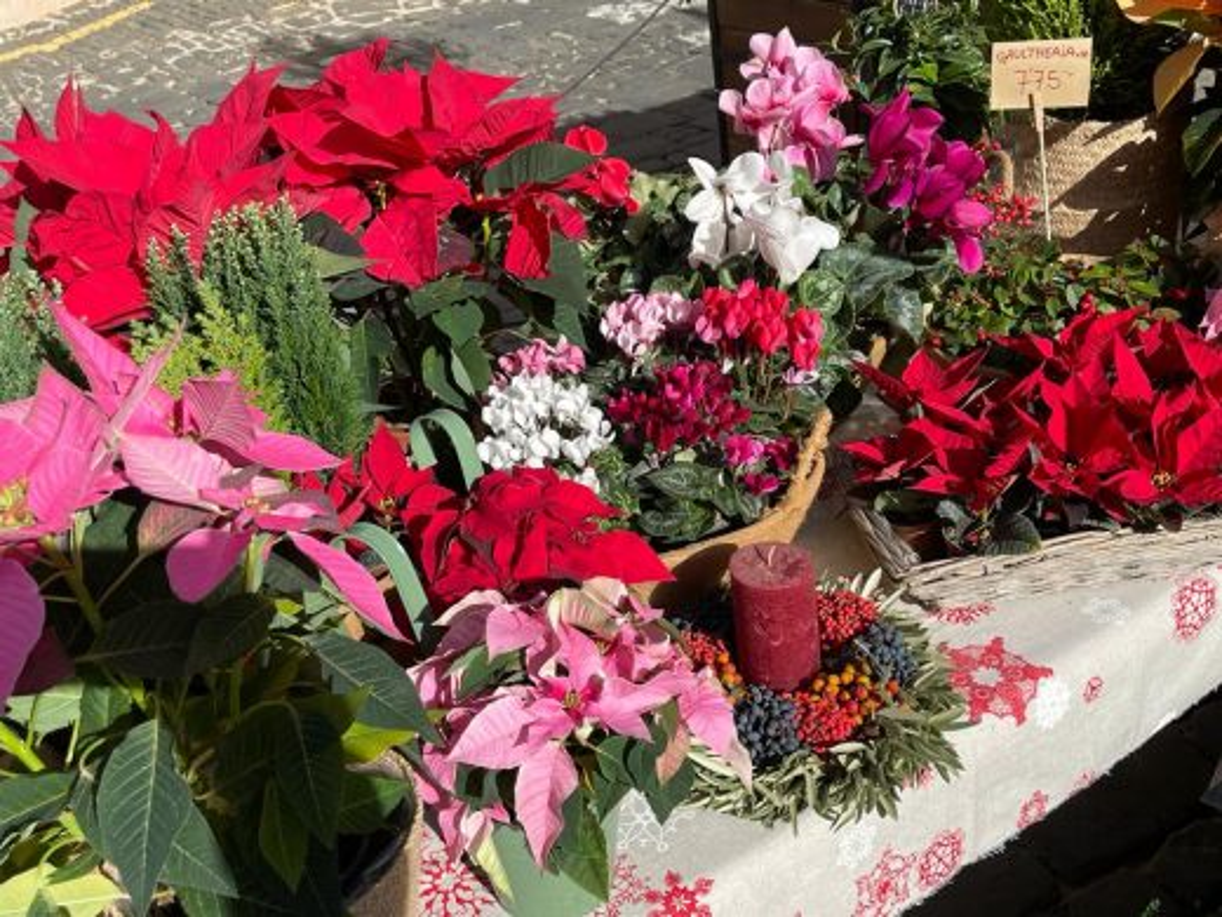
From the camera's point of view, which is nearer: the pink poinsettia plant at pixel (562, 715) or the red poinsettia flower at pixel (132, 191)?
The pink poinsettia plant
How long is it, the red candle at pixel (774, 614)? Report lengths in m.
0.12 metres
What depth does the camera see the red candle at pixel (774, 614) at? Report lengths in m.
1.80 metres
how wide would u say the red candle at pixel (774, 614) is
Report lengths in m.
0.07 metres
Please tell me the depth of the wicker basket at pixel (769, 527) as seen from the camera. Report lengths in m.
1.97 metres
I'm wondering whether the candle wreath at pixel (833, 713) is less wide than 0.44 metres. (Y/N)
Y
